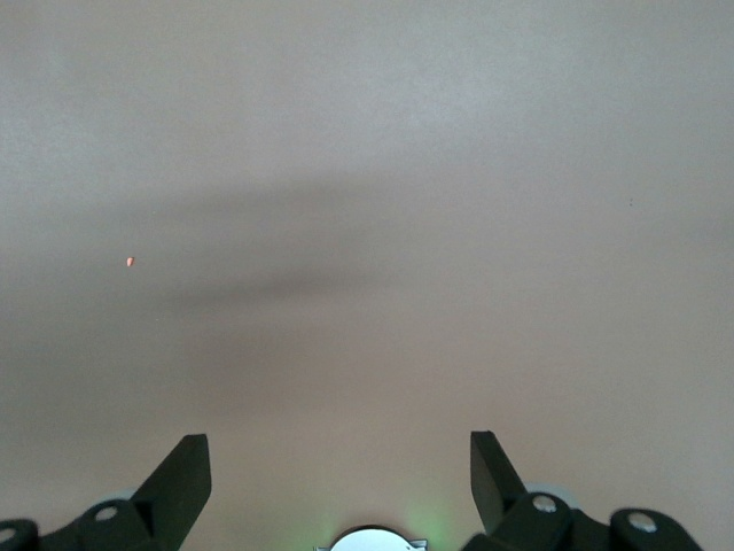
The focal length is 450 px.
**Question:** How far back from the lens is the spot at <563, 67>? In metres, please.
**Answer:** 0.514 m

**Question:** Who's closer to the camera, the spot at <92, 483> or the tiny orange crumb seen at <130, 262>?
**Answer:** the tiny orange crumb seen at <130, 262>

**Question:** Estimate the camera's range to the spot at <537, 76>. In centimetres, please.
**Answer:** 51.7 cm

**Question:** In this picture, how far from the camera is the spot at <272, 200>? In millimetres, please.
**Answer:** 560 mm

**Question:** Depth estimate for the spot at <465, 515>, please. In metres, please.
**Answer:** 0.713 m

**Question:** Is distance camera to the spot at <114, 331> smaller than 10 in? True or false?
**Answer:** false

